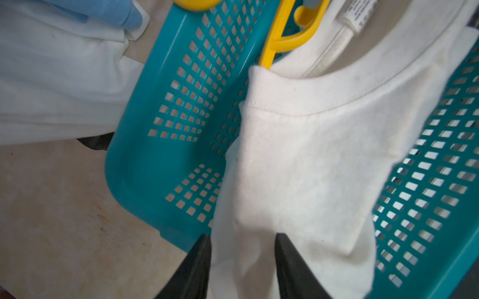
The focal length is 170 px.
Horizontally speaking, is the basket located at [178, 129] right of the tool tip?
no

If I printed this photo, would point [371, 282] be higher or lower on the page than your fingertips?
Point [371, 282] is lower in the photo.

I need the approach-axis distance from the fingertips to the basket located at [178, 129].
About 9.4 cm along the axis.

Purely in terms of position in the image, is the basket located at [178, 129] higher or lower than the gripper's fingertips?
In the image, the basket located at [178, 129] appears higher than the gripper's fingertips.

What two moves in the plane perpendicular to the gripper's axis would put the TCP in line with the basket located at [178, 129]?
Move 6.3 cm to the left and 2.8 cm up.

